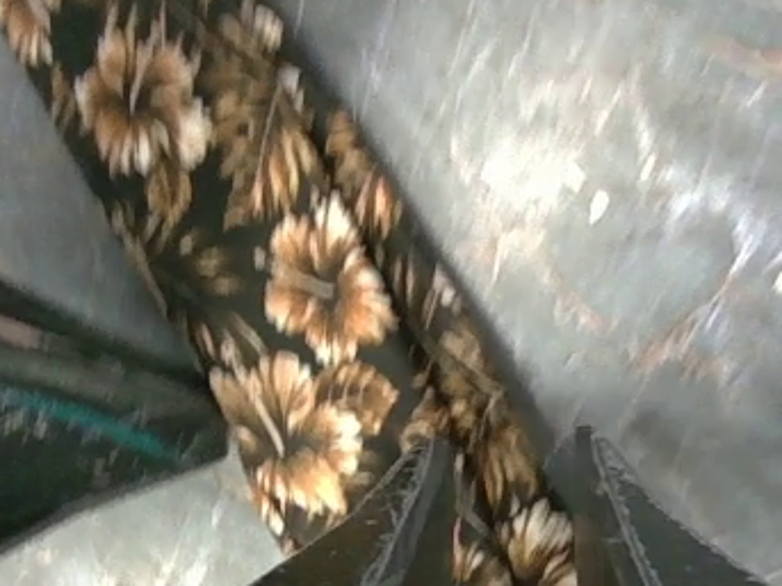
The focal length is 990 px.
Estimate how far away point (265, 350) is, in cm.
16.5
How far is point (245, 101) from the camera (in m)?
0.164
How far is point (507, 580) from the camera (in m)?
0.156
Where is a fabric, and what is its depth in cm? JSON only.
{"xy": [274, 240], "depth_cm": 16.4}
